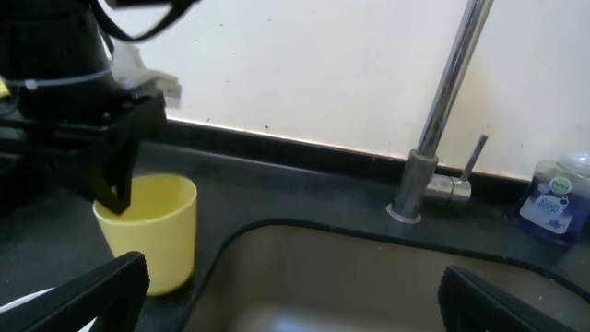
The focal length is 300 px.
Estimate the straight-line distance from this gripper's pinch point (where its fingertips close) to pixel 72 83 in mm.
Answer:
177

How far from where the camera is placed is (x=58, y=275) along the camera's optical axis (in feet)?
0.879

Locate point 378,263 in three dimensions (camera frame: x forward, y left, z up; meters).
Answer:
(0.334, -0.094, -0.104)

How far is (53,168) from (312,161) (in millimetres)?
349

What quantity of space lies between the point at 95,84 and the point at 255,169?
0.298 m

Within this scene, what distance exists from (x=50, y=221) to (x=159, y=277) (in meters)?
0.176

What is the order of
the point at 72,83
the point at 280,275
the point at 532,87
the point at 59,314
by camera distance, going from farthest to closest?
the point at 532,87 → the point at 280,275 → the point at 72,83 → the point at 59,314

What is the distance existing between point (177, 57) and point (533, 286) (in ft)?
1.798

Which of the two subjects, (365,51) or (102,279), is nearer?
(102,279)

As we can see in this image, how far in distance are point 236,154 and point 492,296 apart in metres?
0.449

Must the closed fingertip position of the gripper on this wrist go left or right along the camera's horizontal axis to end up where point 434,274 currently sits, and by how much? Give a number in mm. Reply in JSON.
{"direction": "right", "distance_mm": 155}

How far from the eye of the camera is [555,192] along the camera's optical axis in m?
0.384

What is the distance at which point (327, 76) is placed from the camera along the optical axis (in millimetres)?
444

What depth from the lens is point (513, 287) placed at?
326 mm

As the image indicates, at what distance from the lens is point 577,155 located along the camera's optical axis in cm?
37.2

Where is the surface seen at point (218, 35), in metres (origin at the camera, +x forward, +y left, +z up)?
(0.438, 0.110, 0.194)

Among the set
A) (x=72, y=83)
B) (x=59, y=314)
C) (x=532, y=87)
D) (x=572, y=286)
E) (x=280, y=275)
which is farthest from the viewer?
(x=532, y=87)

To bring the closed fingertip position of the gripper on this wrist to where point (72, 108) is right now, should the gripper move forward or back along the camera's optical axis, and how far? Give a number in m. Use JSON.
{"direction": "forward", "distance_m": 0.085}

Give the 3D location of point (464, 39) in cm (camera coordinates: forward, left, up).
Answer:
(31.4, -17.9, 13.6)

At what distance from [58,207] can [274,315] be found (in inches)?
11.01

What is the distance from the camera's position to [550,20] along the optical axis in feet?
1.248

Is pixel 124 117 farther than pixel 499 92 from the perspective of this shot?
No

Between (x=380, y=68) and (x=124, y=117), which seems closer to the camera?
(x=124, y=117)

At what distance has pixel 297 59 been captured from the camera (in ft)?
1.440

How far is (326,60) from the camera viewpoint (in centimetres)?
43.5

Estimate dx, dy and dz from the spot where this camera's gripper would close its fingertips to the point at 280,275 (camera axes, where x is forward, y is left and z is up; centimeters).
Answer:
(20.2, 1.3, -7.1)

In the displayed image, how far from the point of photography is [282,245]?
0.336 metres
